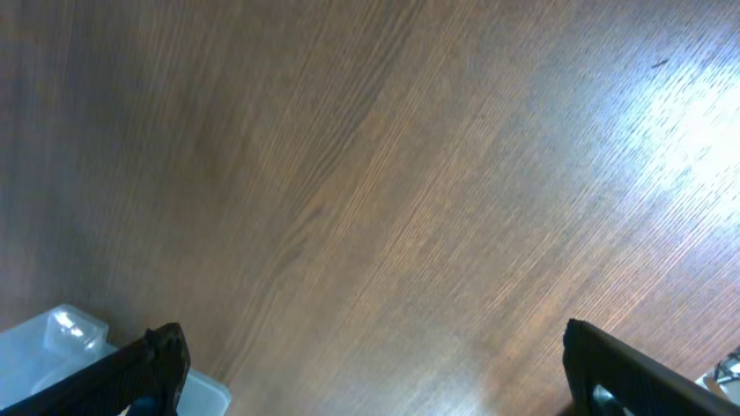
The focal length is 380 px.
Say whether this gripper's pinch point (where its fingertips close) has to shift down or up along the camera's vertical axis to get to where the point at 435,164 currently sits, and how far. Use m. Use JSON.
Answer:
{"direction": "up", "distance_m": 0.070}

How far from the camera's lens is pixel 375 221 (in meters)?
0.34

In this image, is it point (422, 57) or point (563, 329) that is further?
point (563, 329)

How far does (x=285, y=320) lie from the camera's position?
0.40 meters

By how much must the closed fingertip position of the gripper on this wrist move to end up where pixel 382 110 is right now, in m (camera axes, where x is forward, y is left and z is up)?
(0.217, -0.013, 0.115)

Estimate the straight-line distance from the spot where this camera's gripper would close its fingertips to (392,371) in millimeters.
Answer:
331

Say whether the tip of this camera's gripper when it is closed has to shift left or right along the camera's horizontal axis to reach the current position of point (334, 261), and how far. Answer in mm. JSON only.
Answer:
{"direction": "left", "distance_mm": 31}

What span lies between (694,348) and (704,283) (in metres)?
0.06

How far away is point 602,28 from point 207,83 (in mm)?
317

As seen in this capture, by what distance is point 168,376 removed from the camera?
0.09 m

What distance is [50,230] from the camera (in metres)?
0.41

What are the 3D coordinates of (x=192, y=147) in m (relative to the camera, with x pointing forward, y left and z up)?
(0.352, 0.164, 0.056)

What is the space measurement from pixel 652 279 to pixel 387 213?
0.23m

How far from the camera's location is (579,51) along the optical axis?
27.4 centimetres

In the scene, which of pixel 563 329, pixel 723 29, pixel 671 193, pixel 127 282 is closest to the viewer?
pixel 723 29

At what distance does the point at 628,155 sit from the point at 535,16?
12.9 cm

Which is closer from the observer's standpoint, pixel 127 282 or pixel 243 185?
pixel 243 185

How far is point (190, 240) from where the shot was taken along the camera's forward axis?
1.263ft

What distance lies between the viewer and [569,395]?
1.202ft

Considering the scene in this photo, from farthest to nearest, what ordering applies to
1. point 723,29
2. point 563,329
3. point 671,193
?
1. point 563,329
2. point 671,193
3. point 723,29

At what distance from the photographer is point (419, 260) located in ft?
1.14

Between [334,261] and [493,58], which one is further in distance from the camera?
[334,261]

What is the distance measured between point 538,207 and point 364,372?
245mm

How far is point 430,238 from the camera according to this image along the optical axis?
0.34 m

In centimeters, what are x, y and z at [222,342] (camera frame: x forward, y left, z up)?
(42.1, 16.2, -15.4)

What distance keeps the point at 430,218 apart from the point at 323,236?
10.2 cm

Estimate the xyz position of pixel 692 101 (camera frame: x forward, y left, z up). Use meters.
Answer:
(0.272, -0.238, 0.077)
